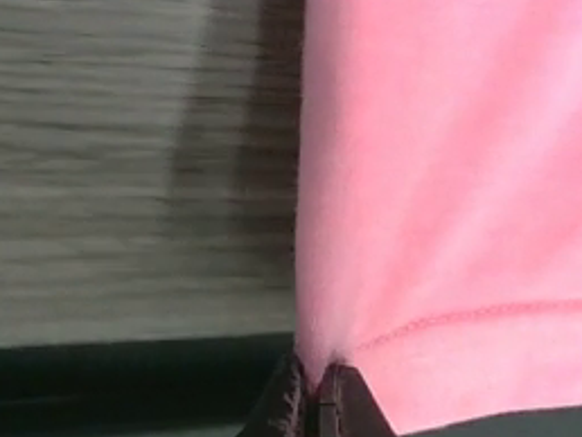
In this picture, how far from the camera is the spot at (260, 311) in centimetres? No need to be exact. Leave out the unit.
=> 17
Looking at this photo, what's the depth of the spot at (371, 1) in centimetres? No need to be exact. Leave out the unit.
=> 14
Compute the depth of the spot at (305, 278) in camera coordinates. [centimetres] No need to be exact. Leave out the unit.
=> 15
How far are the spot at (46, 325) and the spot at (235, 66) from each other in centimetres? No need to be exact. Leave out the unit.
=> 5
